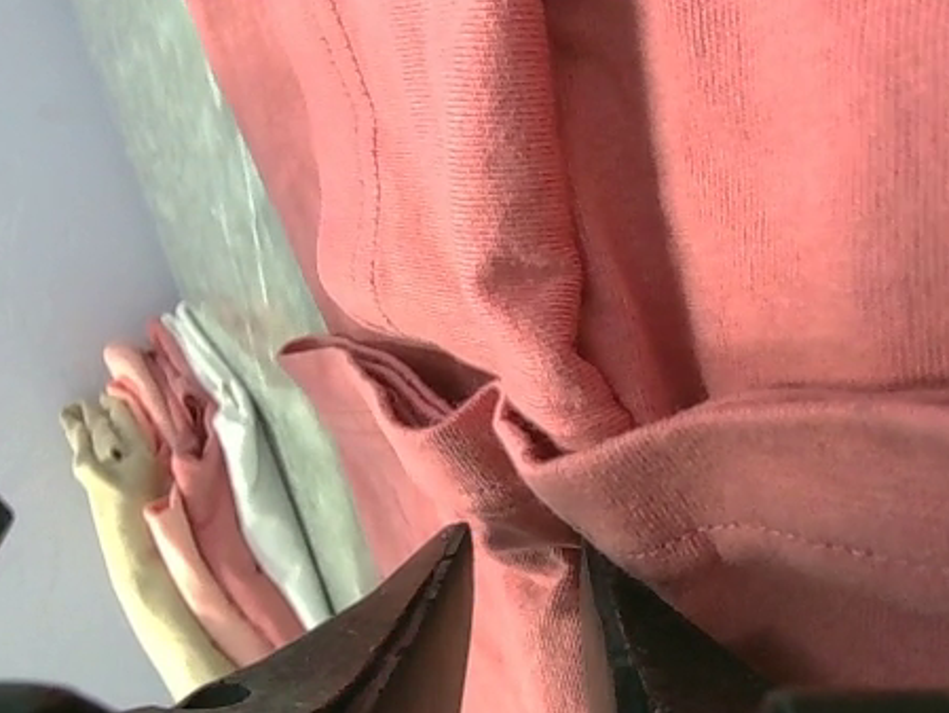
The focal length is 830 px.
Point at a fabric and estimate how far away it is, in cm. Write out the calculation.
Location: (197, 494)
Edge pixels: (147, 511), (226, 480)
Apparent span = √((226 - 147)² + (511 - 480)²) = 85 px
Real span ≈ 4.6 cm
Distance = focal length · real span / apparent span = 830 · 4.6 / 85 = 44.9 cm
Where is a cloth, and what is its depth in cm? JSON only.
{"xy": [269, 521], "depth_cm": 49.1}
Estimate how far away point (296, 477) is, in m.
0.451
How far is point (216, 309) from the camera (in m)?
0.480
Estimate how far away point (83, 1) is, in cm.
45.7
